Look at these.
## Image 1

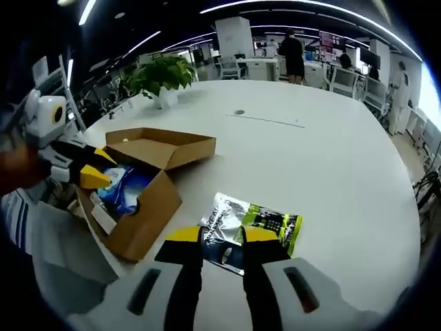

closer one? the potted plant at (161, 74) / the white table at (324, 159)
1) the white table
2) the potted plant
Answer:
1
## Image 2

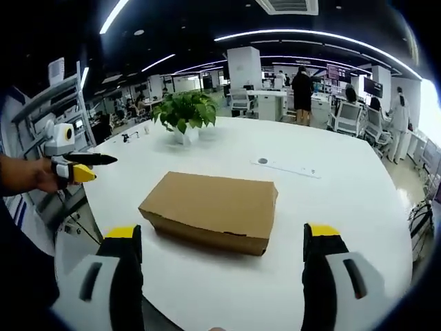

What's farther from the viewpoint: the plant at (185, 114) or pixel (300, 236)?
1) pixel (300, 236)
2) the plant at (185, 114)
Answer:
2
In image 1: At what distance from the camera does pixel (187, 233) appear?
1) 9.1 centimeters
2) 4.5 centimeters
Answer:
1
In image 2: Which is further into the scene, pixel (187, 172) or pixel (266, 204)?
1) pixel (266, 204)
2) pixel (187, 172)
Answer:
2
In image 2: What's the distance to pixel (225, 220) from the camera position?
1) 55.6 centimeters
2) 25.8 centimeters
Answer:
2
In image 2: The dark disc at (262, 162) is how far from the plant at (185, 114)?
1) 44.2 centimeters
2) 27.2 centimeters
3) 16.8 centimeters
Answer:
1
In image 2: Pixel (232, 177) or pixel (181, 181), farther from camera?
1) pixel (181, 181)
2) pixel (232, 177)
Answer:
2
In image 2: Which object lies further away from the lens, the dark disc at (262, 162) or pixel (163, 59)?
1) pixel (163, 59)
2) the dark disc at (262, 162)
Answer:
1
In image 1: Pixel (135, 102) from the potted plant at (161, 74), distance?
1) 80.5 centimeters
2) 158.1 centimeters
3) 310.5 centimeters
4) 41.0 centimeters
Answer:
1
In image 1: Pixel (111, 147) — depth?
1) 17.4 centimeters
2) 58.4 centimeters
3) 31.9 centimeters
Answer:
3
